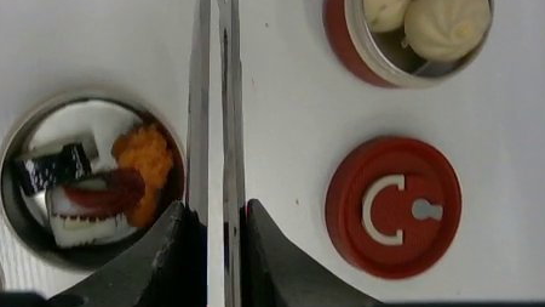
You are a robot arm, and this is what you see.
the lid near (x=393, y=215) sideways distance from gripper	141 mm to the right
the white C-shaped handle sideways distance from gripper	144 mm to the right
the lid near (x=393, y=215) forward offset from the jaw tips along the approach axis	119 mm
